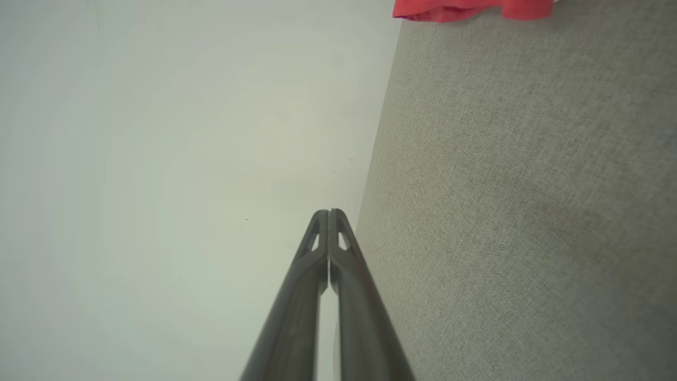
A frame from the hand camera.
For the spot at column 54, row 87 and the spot at column 113, row 307, whose distance to the camera is larger?
Answer:
spot at column 113, row 307
What's the z-distance of the spot at column 84, row 312 from the camera (inches)? Digits only.
Answer:
18.8
Compute the depth of the spot at column 119, row 18 in camera coordinates. Report lengths in inches. Digits only.
Answer:
13.6
From this vantage point, how far off is the spot at column 229, row 72 (inches)? Digits only.
Answer:
17.2
What's the distance from my viewpoint to the spot at column 72, row 149 (inches)? Digits only.
Answer:
15.6
Along the viewing direction, how far away is the spot at column 61, row 61 (inches)? Digits only.
Answer:
13.8
In three-dimensional space, how far apart are the spot at column 61, row 61 and the spot at column 54, row 87 (inches)? Digits only.
Answer:
1.6
